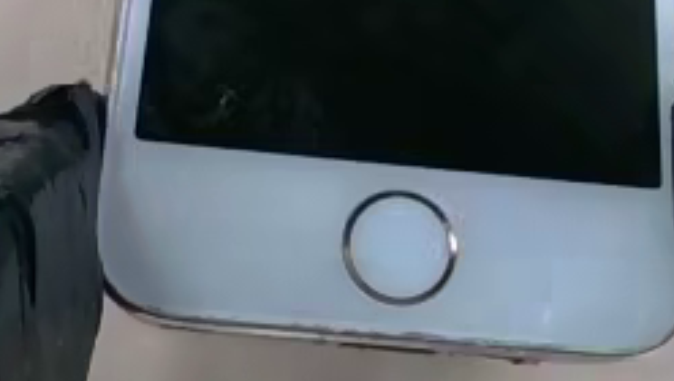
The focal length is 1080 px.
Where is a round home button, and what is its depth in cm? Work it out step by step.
Pixel: (403, 246)
Opposite edges: (400, 191), (400, 306)
Size in pixels = 306 − 191 = 115 px
Real size ≈ 1.0 cm
Depth = focal length × real size / size in pixels = 1080 × 1.0 / 115 = 9.4 cm
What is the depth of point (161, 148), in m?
0.099
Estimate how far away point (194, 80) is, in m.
0.101
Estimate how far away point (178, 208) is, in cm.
9.7
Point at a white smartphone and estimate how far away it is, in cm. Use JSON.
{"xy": [395, 74], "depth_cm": 10.2}
